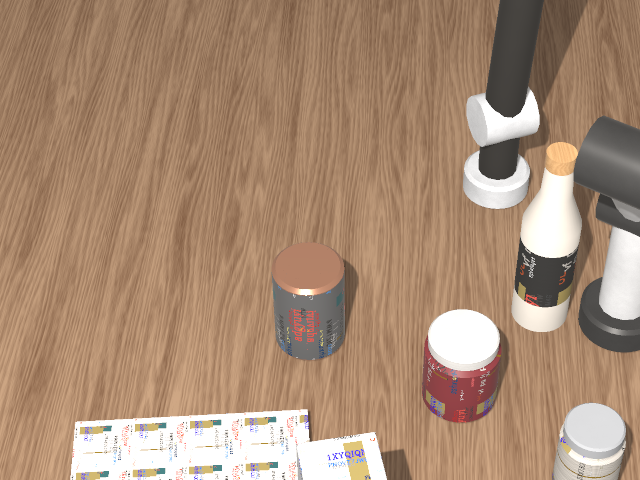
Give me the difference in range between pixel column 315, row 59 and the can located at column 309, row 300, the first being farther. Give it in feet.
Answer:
1.4 feet
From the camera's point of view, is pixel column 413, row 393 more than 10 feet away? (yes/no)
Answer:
no
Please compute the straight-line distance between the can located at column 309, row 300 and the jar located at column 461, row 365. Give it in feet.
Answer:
0.5 feet
